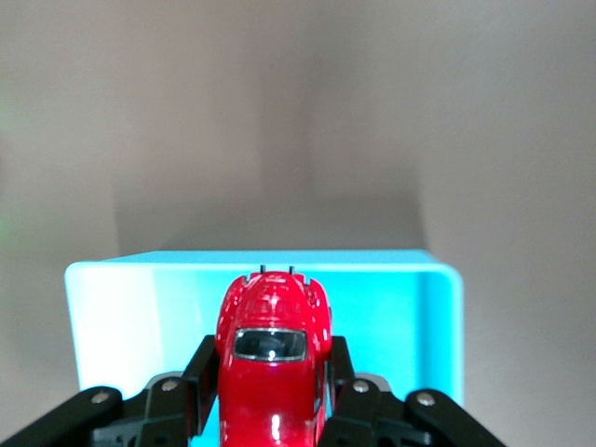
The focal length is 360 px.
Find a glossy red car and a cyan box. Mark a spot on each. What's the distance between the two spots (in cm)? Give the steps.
Glossy red car: pixel (273, 363), depth ≈ 12.5 cm
Cyan box: pixel (122, 307), depth ≈ 29.7 cm
Gap across the image ≈ 14.0 cm
Depth gap = 29.7 - 12.5 = 17.2 cm
Distance = √(gap across the image² + depth gap²) = √(14.0² + 17.2²) = 22.2 cm
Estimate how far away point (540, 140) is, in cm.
26.7
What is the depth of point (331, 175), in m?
0.306
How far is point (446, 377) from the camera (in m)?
0.262
